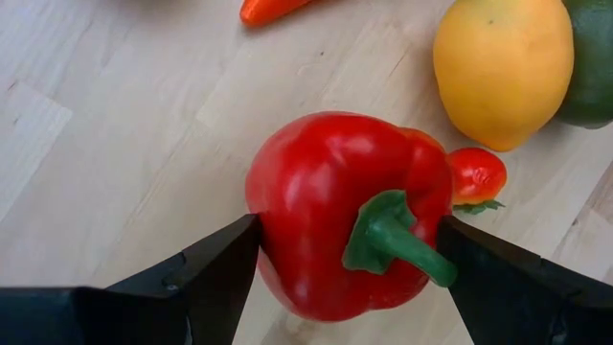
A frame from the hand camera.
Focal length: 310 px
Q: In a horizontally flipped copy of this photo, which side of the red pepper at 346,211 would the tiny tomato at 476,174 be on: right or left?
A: left
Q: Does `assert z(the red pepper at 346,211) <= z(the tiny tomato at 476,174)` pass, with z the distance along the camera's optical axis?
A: yes
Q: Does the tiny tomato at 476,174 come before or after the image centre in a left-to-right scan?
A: after
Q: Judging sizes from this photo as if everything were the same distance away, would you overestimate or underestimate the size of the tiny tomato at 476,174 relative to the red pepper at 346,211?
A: underestimate
